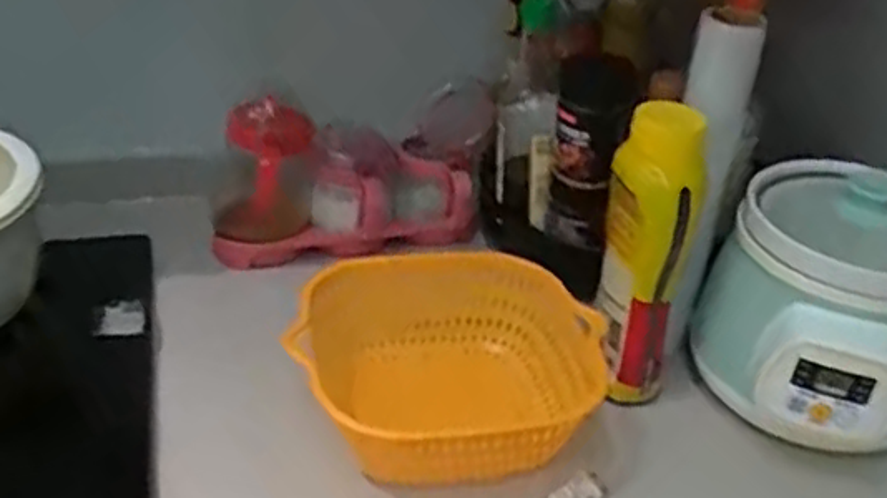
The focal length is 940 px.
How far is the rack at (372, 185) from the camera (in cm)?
97.6
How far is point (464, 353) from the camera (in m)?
0.716
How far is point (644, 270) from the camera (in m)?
0.724
